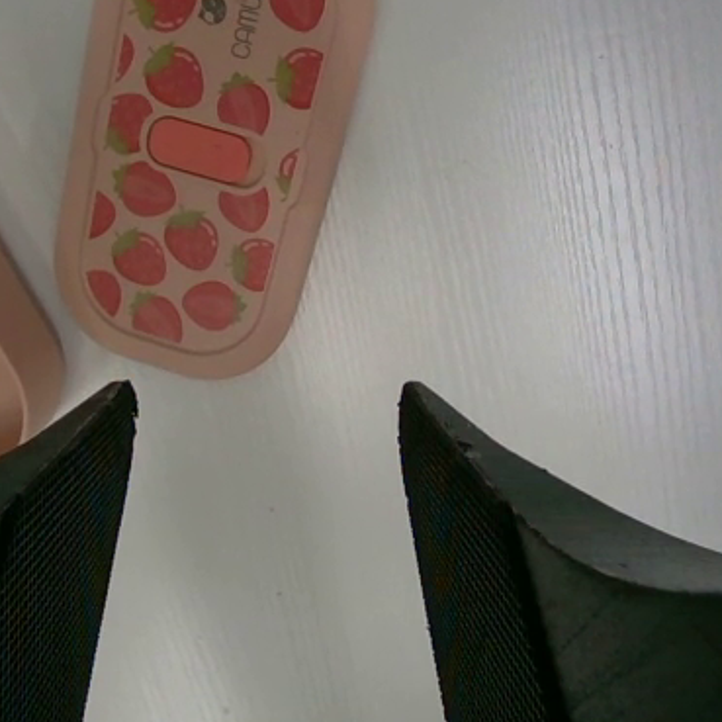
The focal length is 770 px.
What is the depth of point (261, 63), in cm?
27.9
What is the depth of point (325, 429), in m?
0.328
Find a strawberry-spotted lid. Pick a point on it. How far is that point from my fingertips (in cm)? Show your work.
Where the fingertips would meet: at (260, 391), depth ≈ 14.9 cm
Strawberry-spotted lid: at (233, 6), depth ≈ 27.5 cm
Forward = object depth - fingertip depth = 27.5 - 14.9 = 12.6 cm
Right of the fingertips ≈ -1.3 cm
Down from the fingertips ≈ -12.1 cm
Straight-line distance = √(forward² + right² + down²) = √(12.6² + (-1.3)² + (-12.1)²) = 17.5 cm
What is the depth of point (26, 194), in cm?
32.0
